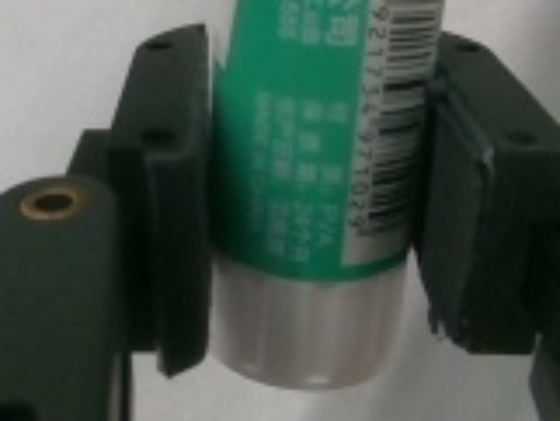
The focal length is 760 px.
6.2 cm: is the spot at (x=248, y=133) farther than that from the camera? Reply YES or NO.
YES.
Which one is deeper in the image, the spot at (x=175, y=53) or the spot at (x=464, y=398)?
spot at (x=464, y=398)
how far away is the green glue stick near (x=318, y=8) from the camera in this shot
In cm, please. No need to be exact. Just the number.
9
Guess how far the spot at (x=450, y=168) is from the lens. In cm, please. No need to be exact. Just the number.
9
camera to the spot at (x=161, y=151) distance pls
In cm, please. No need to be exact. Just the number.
8
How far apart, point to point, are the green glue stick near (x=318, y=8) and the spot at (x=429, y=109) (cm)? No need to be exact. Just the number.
2
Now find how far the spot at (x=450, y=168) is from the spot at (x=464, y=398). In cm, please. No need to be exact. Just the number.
7
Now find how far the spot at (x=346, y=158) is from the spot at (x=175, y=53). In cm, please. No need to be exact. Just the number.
3
